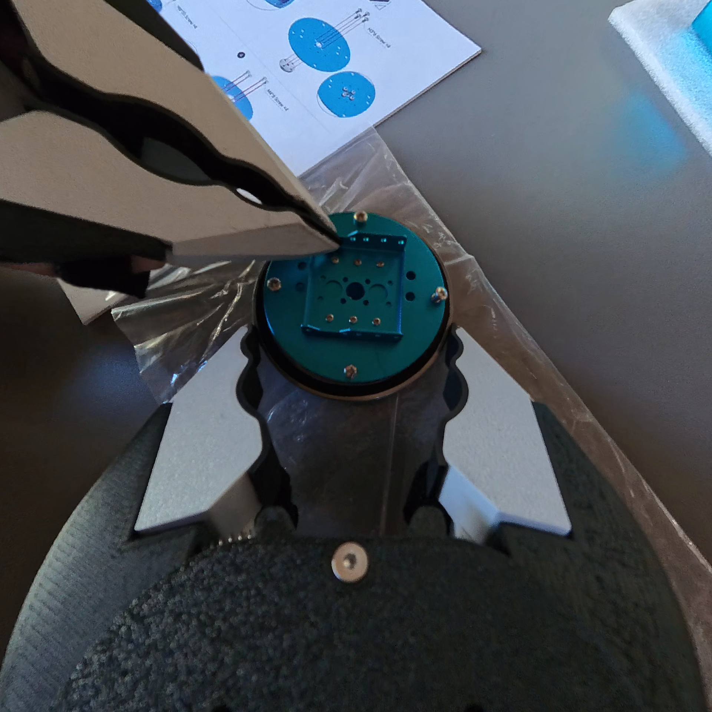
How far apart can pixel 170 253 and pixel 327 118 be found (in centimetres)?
15.0

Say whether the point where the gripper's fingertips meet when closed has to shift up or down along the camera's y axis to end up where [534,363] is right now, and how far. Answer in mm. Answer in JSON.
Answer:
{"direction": "down", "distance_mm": 19}

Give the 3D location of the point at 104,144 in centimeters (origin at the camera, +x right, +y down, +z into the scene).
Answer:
(-6.7, -5.7, 8.0)

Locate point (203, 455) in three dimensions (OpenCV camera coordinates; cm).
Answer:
(-3.7, 2.4, 7.2)

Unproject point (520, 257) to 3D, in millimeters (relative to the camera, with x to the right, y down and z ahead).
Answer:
(87, -52, 158)

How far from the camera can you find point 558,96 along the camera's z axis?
0.178m

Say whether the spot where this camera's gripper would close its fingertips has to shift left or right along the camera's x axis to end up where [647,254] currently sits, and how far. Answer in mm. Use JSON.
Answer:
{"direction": "right", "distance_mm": 151}

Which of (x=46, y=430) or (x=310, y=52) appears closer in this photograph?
(x=46, y=430)

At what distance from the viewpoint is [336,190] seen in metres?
0.172

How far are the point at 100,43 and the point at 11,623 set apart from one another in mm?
225

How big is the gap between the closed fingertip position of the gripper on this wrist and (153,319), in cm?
10.8

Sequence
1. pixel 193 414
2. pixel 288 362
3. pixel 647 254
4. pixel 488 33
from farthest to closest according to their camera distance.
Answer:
pixel 488 33, pixel 647 254, pixel 288 362, pixel 193 414

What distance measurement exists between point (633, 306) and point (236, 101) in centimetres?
25.7

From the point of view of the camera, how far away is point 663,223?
157 millimetres

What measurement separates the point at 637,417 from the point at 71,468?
0.270m

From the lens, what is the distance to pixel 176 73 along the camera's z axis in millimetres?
89

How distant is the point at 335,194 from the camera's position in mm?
171

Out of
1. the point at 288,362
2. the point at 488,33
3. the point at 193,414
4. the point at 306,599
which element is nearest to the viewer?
the point at 306,599

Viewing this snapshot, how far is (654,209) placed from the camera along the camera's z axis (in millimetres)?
160

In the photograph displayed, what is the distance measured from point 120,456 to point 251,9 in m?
0.291

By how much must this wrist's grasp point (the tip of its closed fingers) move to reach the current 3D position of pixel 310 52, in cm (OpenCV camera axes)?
(-2.9, -18.2, 4.2)

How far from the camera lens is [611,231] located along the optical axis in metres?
0.158

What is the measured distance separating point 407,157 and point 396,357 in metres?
0.127

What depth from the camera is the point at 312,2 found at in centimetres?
20.2

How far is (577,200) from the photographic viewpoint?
0.535 feet

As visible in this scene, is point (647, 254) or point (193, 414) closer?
point (193, 414)

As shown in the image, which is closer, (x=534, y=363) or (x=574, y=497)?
(x=574, y=497)
